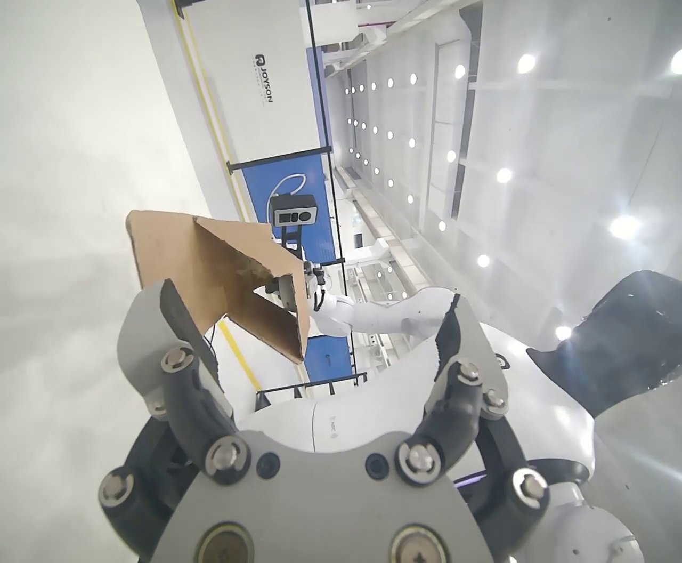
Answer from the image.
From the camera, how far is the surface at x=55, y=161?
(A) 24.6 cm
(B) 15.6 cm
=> A
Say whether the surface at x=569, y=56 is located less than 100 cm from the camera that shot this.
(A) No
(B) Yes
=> A
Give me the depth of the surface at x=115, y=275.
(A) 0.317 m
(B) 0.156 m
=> A
